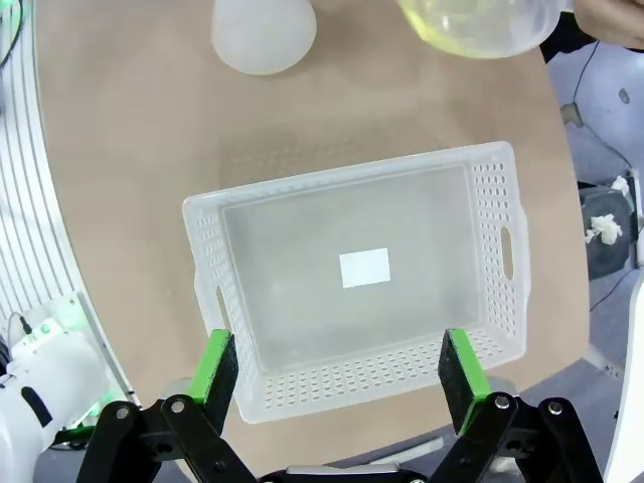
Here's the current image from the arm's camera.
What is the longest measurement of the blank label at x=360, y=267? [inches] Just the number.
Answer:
2.0
